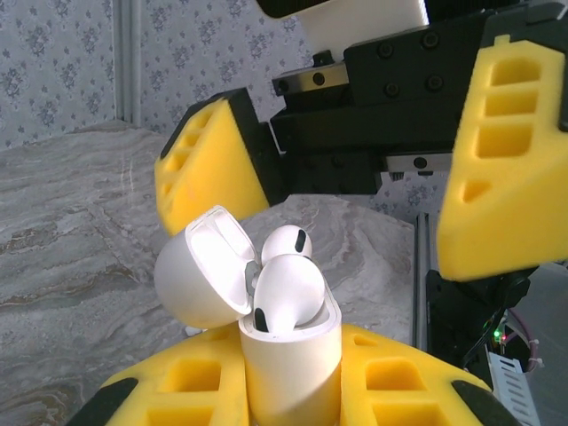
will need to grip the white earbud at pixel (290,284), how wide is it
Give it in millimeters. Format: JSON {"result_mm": 14}
